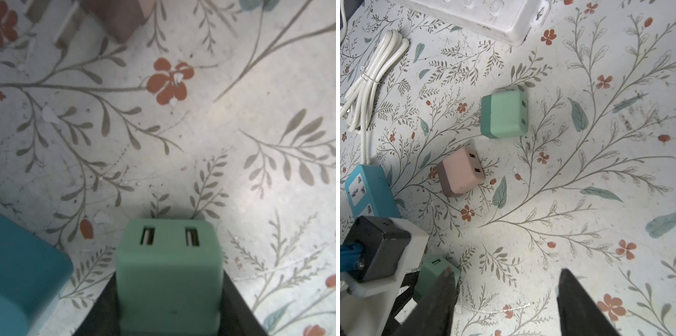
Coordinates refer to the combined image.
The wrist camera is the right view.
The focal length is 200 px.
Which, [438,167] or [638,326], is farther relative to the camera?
[438,167]

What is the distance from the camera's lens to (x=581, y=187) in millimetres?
190

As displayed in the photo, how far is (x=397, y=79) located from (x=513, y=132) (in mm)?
246

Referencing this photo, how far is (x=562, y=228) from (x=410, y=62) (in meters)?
0.321

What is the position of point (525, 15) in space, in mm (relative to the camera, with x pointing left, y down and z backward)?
(-18, -150, -209)

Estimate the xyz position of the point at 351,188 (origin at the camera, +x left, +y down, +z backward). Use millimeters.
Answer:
(232, 29, -301)

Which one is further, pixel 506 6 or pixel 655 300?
pixel 506 6

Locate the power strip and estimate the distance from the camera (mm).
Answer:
(478, 6), 228 mm

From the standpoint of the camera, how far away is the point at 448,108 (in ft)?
0.899

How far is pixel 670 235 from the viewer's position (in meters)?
0.158

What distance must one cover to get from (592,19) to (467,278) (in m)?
0.291

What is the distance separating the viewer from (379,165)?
328 mm

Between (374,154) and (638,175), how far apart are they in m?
0.369

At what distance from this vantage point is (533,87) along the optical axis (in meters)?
0.221

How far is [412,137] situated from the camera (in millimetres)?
300

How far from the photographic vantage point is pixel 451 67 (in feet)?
0.912

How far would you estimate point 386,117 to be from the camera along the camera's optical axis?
33.2 cm

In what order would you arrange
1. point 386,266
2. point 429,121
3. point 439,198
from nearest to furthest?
point 386,266 → point 439,198 → point 429,121
